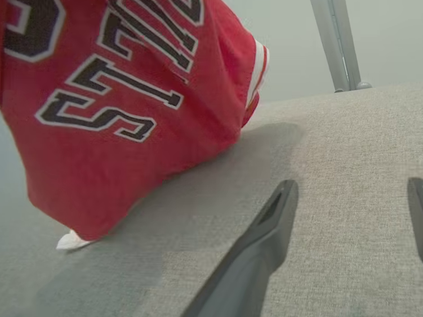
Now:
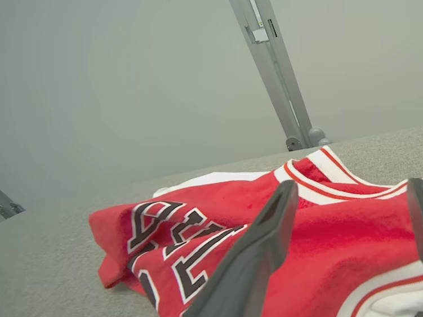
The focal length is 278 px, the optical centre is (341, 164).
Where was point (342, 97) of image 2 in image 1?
[395, 51]
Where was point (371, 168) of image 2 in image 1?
out of view
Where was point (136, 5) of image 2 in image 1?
out of view
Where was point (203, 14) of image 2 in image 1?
out of view
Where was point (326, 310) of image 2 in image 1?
moved
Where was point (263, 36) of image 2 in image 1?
out of view
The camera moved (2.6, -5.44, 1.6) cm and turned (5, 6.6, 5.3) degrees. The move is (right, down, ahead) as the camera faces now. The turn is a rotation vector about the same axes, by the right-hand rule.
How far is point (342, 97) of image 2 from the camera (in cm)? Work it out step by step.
Same point in image 1: (395, 51)
Lens distortion: small
Without the rotation = (395, 51) rotated by (-5, -6.6, -5.3) degrees = (352, 77)
Shift in y = 77 - 97 = -20 px
Pixels from centre = 77 - 164 = -87 px
Depth = (focal length · move down - pixels from centre · move ahead) / shift = (278 · (-5.44) - (-87) · 1.6) / (-20) = (-1512.32 - (-139.2)) / (-20) = -1373.12 / (-20) = 68.7 cm
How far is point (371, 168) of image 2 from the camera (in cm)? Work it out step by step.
Same point in image 1: out of view, so can't triangulate
Depth ≈ 30.4 cm
